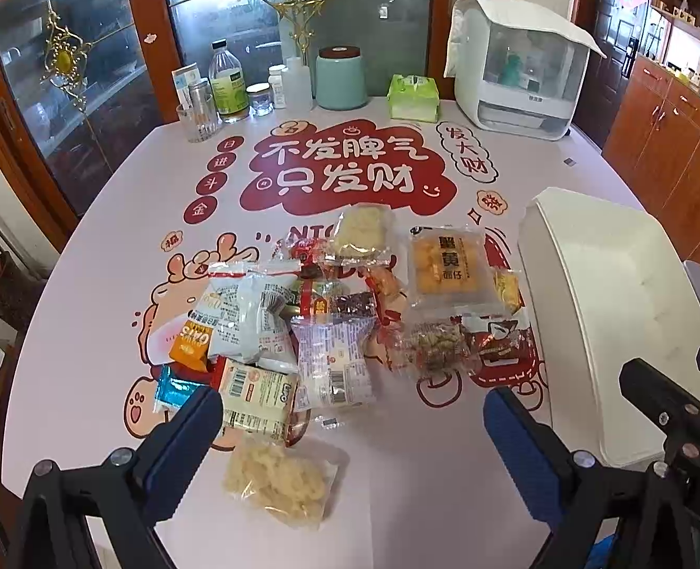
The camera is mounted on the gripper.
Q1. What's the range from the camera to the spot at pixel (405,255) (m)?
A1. 0.378

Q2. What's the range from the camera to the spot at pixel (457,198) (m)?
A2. 0.441

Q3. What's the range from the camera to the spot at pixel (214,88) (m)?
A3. 0.558

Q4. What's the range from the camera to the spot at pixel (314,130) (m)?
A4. 0.575

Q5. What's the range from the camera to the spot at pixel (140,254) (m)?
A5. 0.398

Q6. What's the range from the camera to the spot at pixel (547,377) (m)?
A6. 0.277

